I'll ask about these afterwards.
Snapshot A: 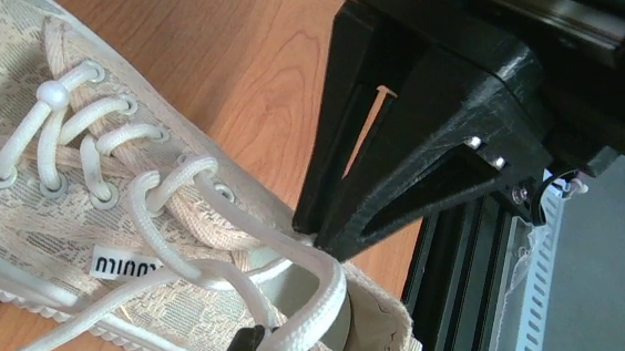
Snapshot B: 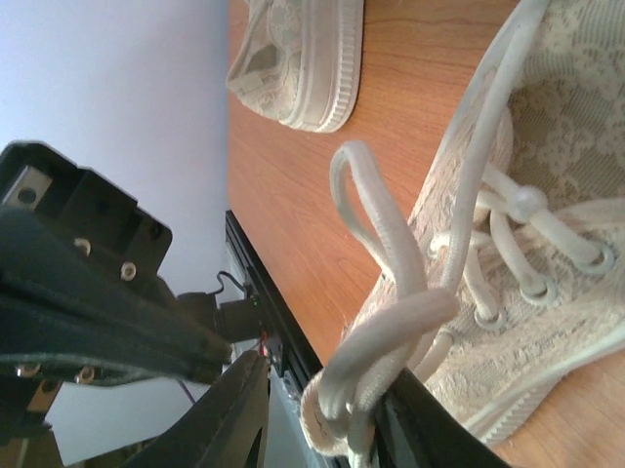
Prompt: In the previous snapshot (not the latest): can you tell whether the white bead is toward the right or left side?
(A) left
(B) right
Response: (A)

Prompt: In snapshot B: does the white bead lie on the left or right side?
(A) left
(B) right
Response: (B)

